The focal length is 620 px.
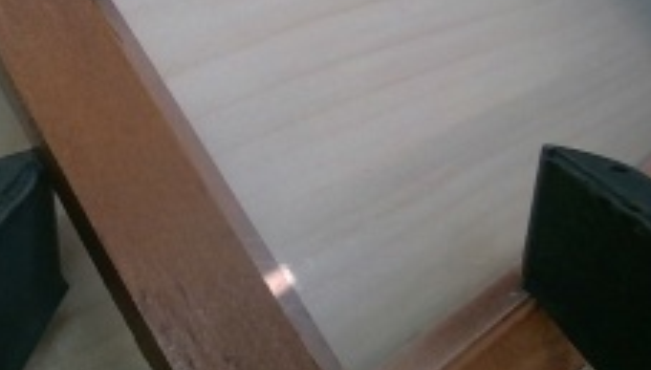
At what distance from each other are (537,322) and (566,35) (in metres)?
0.15

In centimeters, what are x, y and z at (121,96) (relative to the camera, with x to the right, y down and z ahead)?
(-2.8, -1.2, 8.2)

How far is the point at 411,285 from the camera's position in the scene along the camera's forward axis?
151mm

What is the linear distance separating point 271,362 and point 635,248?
45 millimetres

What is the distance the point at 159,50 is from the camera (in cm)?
13.8

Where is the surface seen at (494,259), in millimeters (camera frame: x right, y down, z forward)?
(42, 19, 167)

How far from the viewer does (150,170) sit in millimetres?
80

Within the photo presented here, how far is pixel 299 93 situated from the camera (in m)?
0.15

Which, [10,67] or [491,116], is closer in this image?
[10,67]

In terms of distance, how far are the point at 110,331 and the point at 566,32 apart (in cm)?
18.4

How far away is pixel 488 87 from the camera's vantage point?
0.630 feet

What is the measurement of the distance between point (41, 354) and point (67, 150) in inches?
1.88

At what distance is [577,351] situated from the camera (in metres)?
0.10

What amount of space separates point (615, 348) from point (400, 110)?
0.10 meters

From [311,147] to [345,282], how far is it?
0.107 ft

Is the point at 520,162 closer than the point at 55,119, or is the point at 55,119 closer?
the point at 55,119

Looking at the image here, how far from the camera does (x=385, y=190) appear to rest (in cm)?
15.8

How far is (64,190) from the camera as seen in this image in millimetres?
76

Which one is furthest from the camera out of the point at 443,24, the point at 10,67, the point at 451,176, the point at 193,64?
the point at 443,24

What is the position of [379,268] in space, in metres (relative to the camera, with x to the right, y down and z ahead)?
(0.012, 0.019, 0.148)

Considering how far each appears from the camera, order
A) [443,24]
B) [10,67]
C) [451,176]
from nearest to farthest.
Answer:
[10,67], [451,176], [443,24]

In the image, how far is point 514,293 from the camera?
100mm

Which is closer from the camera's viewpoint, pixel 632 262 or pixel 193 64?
pixel 632 262
